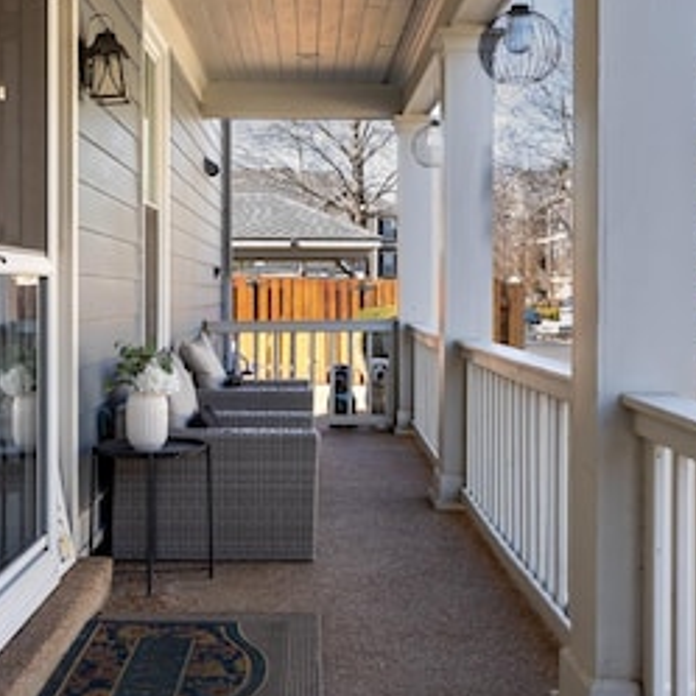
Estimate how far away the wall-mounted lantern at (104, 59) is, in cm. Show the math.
Edge pixels: (104, 22), (104, 106)
Physical size ≈ 31.8 cm
Size in pixels = 106 − 22 = 84 px
Focal length ≈ 1050 px
Depth = focal length × physical size ÷ size in pixels = 1050 × 31.8 ÷ 84 = 397.5 cm
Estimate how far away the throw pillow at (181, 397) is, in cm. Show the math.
Edge pixels: (175, 353), (180, 430)
Physical size ≈ 32.8 cm
Size in pixels = √((180 − 175)² + (430 − 353)²) = 77 px
Depth = focal length × physical size ÷ size in pixels = 1050 × 32.8 ÷ 77 = 447.3 cm
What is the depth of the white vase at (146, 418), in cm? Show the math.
Edge pixels: (145, 391), (145, 453)
Physical size ≈ 22.8 cm
Size in pixels = 453 − 391 = 62 px
Depth = focal length × physical size ÷ size in pixels = 1050 × 22.8 ÷ 62 = 386.1 cm
